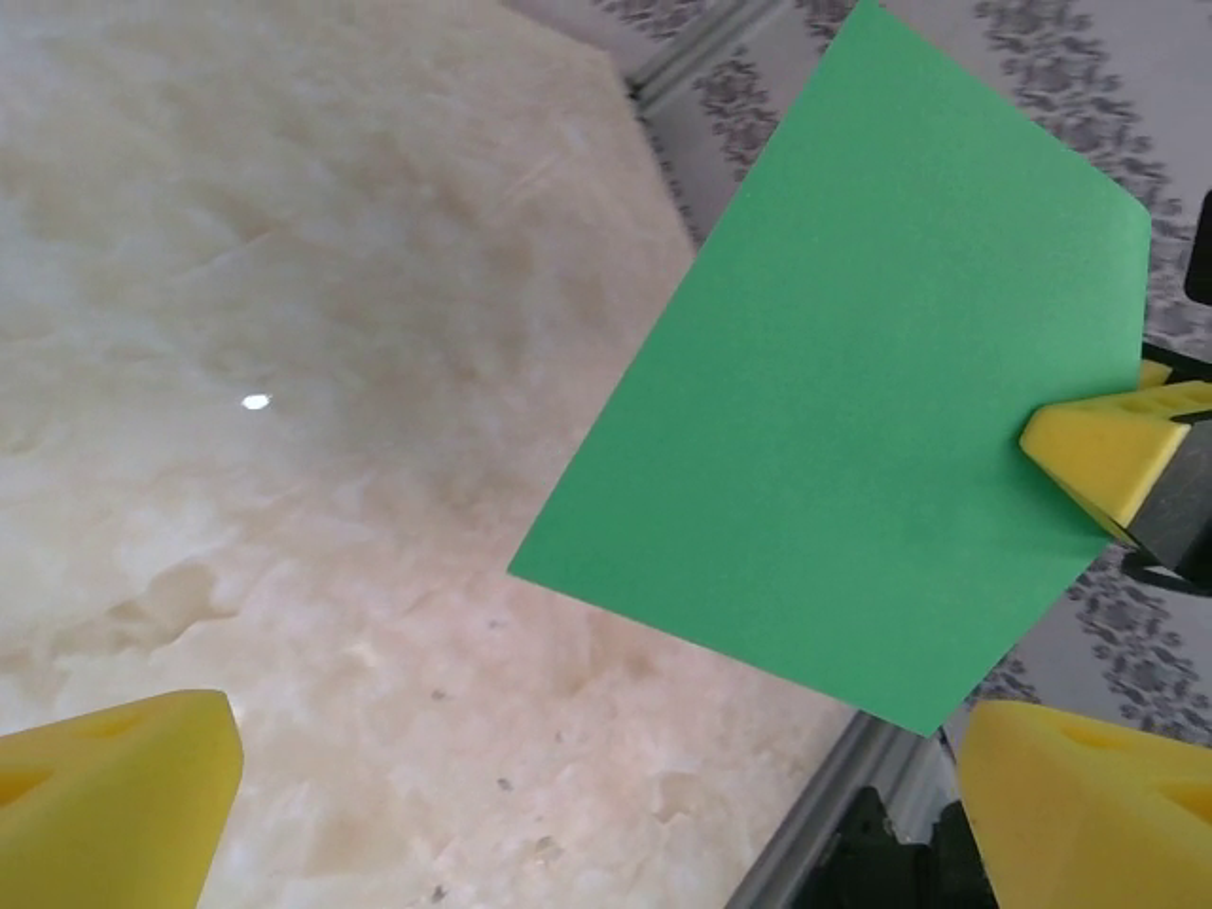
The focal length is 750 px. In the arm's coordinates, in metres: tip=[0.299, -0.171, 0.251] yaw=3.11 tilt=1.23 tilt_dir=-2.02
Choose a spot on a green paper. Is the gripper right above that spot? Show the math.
Green paper: at (802, 491)
Spot straight below the gripper: (12, 854)
Gap right in the image ≈ 0.108 m
Gap up in the image ≈ 0.090 m
Image right, in the arm's axes = (cos(yaw), sin(yaw)) = (cos(3.11), sin(3.11)) = (-1.000, 0.032)
Image up, in the arm's axes = (-sin(yaw), cos(yaw)) = (-0.032, -1.000)
Move = gap right × image right + gap up × image up = 0.108 × (-1.000, 0.032) + 0.090 × (-0.032, -1.000) = (-0.111, -0.087) m
Goal = tip + move = (0.299, -0.171) + (-0.111, -0.087) = (0.188, -0.258) m
Distance to move = √((-0.111)² + (-0.087)²) = 0.141 m
Lined up (within 0.02 m)? 0.141 ≥ 0.02, so no
